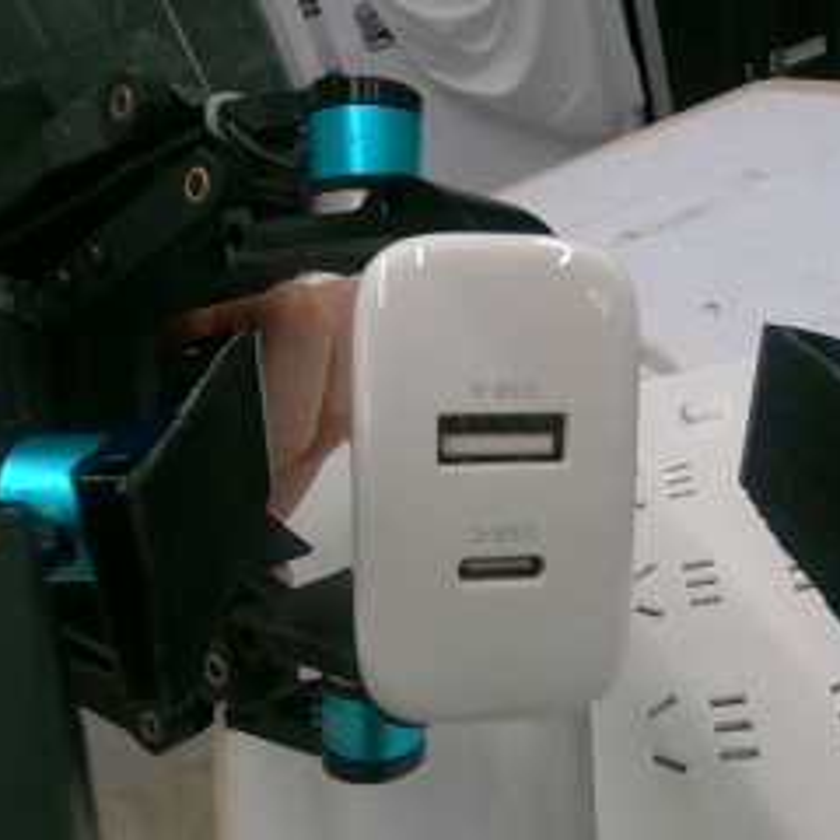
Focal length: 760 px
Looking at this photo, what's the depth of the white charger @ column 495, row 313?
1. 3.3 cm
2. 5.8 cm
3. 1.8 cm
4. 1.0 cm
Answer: 2. 5.8 cm
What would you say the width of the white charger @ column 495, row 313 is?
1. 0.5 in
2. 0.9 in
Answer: 2. 0.9 in
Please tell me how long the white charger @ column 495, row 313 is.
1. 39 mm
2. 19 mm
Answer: 1. 39 mm
